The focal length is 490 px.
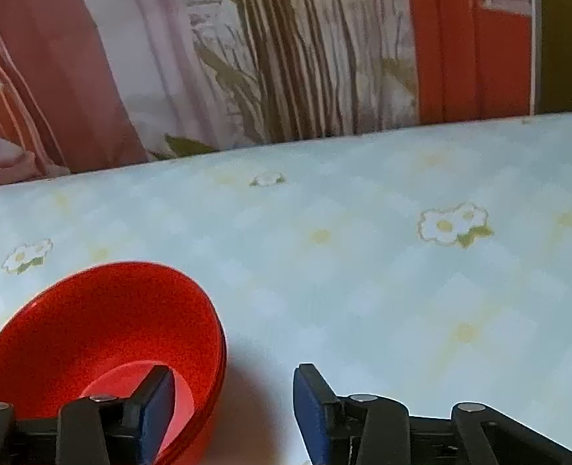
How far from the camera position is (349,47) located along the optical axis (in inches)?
15.51

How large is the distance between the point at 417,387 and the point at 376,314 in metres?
0.048

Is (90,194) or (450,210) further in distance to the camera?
(90,194)

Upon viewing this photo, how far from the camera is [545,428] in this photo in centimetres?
18.2

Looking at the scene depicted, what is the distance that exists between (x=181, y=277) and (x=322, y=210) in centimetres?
15.2

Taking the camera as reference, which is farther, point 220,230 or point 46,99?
point 46,99

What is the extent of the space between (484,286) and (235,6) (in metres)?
0.300

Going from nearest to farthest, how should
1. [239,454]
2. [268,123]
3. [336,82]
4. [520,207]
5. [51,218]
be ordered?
[239,454], [520,207], [51,218], [336,82], [268,123]

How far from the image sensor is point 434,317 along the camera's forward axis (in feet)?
0.791

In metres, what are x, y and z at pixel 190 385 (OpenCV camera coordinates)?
(-0.040, 0.064, 0.199)

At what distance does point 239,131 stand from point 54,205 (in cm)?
19.2

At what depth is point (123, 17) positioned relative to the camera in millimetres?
410

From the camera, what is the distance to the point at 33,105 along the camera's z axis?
48.9 cm

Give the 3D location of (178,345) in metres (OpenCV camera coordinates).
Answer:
(-0.043, 0.046, 0.193)

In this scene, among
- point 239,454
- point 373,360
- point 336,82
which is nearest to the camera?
point 239,454

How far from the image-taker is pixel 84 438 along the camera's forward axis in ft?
0.249

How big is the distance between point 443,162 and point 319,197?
0.313 feet

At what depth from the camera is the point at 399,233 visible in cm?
29.3

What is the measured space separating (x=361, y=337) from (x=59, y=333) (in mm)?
143

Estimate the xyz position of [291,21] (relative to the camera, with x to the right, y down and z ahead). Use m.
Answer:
(0.008, -0.178, 0.393)

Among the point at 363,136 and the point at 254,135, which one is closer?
the point at 363,136

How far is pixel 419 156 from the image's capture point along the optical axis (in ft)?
1.167

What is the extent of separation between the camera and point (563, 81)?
0.381 metres
